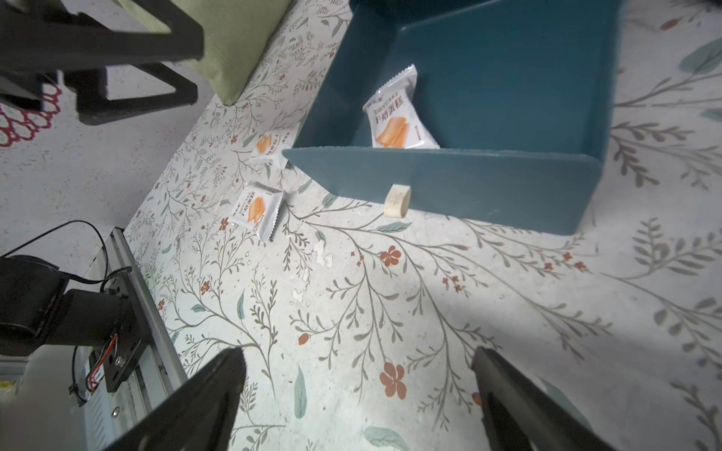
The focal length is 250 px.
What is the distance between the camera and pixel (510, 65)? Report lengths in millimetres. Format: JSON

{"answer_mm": 197}

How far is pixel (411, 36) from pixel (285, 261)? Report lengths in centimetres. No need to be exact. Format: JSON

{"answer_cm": 26}

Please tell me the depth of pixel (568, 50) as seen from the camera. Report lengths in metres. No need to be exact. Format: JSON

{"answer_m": 0.18}

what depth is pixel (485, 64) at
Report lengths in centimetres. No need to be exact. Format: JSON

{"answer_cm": 21}

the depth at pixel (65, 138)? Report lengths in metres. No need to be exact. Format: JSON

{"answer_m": 0.50}

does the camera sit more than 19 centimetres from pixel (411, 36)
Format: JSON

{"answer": true}

